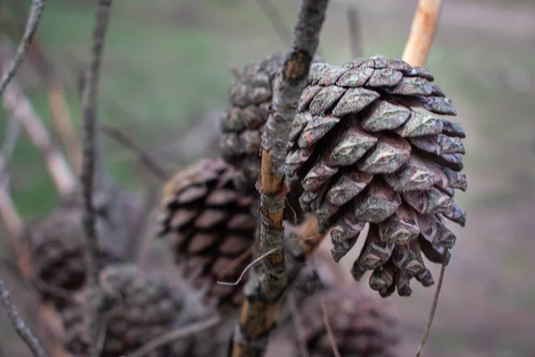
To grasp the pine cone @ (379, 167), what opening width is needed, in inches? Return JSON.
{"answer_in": 3.3}
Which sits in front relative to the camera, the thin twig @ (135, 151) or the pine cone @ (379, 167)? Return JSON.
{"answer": "pine cone"}
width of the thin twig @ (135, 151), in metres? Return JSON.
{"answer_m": 0.005}
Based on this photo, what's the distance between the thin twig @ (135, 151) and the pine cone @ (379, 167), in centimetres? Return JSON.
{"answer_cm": 24.8}
